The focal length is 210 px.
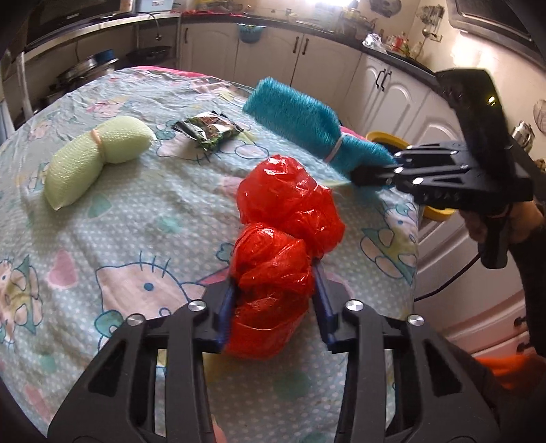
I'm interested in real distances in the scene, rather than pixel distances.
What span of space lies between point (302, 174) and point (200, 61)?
155.9 cm

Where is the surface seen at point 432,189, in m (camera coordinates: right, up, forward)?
(0.109, 0.019, 0.113)

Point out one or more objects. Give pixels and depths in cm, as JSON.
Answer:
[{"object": "crumpled red plastic bag", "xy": [283, 239], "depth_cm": 10.0}, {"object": "dark snack wrapper", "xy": [208, 127], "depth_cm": 20.4}]

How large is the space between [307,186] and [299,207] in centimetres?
1.5

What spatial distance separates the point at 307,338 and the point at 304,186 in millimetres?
93

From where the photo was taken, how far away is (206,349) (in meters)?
0.063

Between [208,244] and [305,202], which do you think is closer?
[305,202]

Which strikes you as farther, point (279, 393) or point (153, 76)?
point (153, 76)

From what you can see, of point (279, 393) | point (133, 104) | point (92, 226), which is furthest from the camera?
point (133, 104)

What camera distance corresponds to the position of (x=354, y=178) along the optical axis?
18.6 cm

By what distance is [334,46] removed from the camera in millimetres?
1004

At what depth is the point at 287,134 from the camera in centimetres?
16.6

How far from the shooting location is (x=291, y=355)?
105 mm

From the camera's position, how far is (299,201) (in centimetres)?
11.4

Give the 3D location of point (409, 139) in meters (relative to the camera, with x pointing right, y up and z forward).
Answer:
(0.533, 0.303, 0.655)

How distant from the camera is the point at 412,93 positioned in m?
0.602

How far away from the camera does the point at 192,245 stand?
5.39 inches

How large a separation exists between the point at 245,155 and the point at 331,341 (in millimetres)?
188
